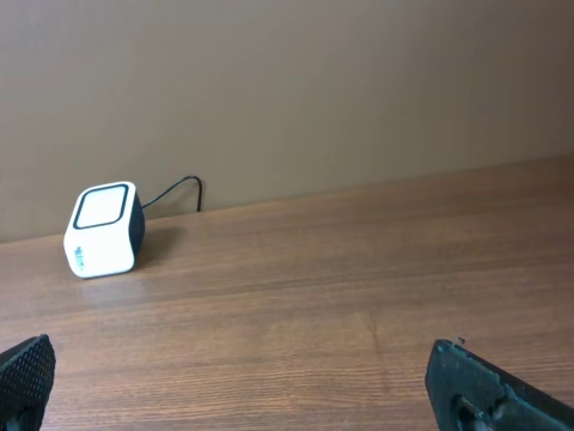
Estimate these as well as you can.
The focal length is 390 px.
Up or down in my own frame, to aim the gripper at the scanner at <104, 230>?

down

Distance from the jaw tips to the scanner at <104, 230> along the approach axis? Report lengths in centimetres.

37.3

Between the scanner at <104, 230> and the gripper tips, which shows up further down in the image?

the gripper tips

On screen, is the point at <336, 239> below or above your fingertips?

above

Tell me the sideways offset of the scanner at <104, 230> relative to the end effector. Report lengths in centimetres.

17.8 to the left

